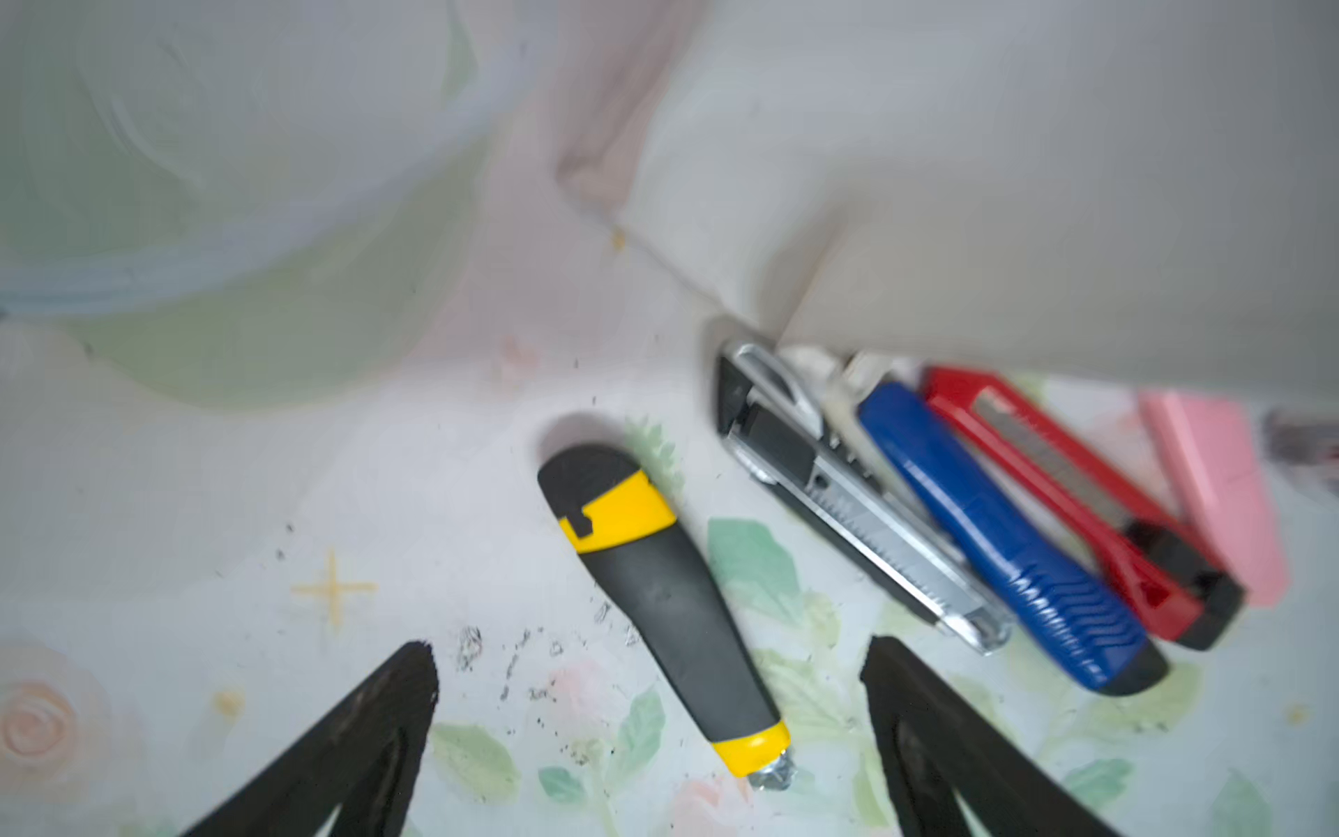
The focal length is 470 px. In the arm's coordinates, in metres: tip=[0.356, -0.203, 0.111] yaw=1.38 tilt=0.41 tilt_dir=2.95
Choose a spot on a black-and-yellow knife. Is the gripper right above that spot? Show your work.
Black-and-yellow knife: pixel (639, 553)
Where the gripper would land: (656, 539)
Error right in the image ≈ -0.007 m
Error up in the image ≈ -0.004 m
Image right, in the arm's axes = (cos(yaw), sin(yaw)) = (cos(1.38), sin(1.38)) = (0.190, 0.982)
Image up, in the arm's axes = (-sin(yaw), cos(yaw)) = (-0.982, 0.190)
Move = error right · image right + error up · image up = -0.007 · (0.190, 0.982) + (-0.004) · (-0.982, 0.190) = (0.003, -0.008) m
Goal = tip + move = (0.356, -0.203) + (0.003, -0.008) = (0.359, -0.211) m
Length of the move = √(0.003² + (-0.008)²) = 0.009 m
Lined up (within 0.02 m)? 0.009 < 0.02, so yes
